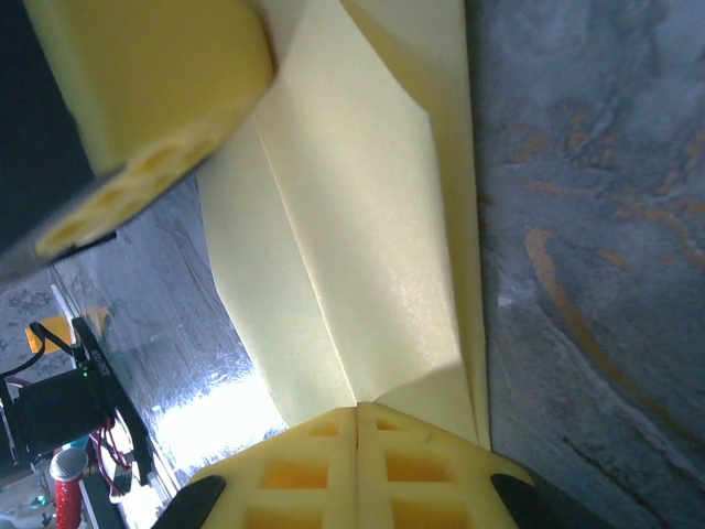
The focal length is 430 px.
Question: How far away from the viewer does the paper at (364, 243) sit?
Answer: Looks like 7.7 centimeters.

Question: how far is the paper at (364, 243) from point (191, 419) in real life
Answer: Roughly 18.0 centimeters in a straight line.

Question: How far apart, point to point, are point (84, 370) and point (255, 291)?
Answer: 36.8 centimeters

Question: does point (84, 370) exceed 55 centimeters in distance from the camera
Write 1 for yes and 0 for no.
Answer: 0

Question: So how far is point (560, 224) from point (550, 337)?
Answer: ~1.6 centimeters

